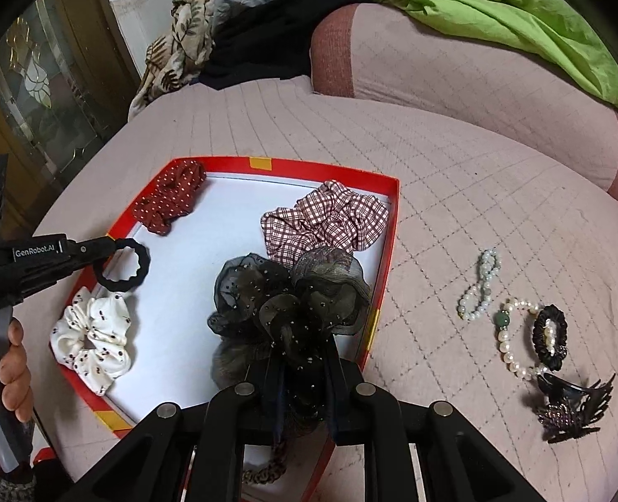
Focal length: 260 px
**Question:** When you look at this photo, can you tell me which of the two, pixel (435,138) or pixel (280,314), is positioned farther away from the camera that took it?
**Answer:** pixel (435,138)

**Question:** When you look at this photo, can you tell me which of the two, pixel (92,353) or pixel (335,135), is positioned farther away from the camera that took it?
**Answer:** pixel (335,135)

**Question:** When you look at this photo, can you tell me which of the two, pixel (244,224) or pixel (131,191), is positioned farther away from the camera that took it?
**Answer:** pixel (131,191)

**Question:** Is pixel (312,200) less than 40cm from the camera?
**Answer:** yep

